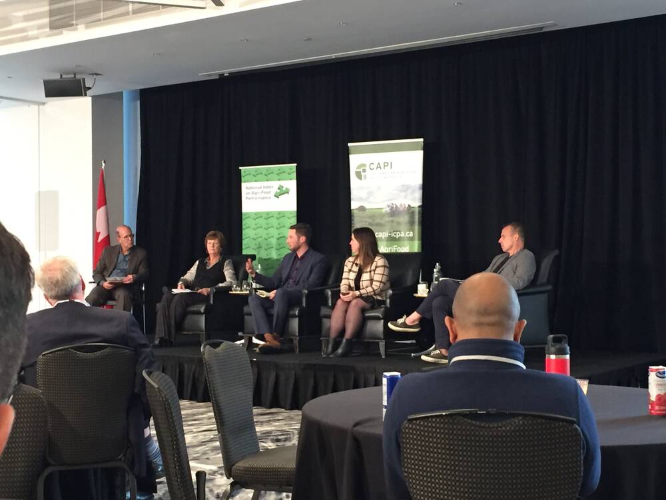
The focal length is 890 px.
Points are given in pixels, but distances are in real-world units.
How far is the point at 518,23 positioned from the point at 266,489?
5.19 metres

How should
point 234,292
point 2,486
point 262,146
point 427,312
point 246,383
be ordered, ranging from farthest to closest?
point 262,146
point 234,292
point 427,312
point 246,383
point 2,486

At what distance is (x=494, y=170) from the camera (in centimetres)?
804

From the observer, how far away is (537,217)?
773 centimetres

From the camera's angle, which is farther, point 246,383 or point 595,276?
point 595,276

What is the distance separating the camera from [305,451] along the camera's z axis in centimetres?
276

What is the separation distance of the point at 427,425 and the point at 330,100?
7404 mm

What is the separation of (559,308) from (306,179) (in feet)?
9.87

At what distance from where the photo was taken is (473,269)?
8.15 m

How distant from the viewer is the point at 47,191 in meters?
10.3

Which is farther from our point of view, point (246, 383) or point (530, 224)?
point (530, 224)

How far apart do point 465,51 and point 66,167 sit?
4.77 m

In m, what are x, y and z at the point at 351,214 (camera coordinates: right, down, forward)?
(0.18, -0.35, 8.70)

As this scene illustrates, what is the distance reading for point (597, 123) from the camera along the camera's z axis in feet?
24.5

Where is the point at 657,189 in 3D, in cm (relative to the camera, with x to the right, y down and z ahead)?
(260, -49, 716)

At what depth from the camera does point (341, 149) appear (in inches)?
354

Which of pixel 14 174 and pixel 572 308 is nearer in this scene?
pixel 572 308

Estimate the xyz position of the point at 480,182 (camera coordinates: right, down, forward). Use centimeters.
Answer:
(135, -62, 815)

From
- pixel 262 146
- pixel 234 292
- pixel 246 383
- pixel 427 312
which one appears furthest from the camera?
pixel 262 146

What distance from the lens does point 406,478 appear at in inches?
79.7

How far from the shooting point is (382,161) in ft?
27.2

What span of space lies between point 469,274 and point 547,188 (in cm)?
107

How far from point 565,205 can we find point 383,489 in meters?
5.49
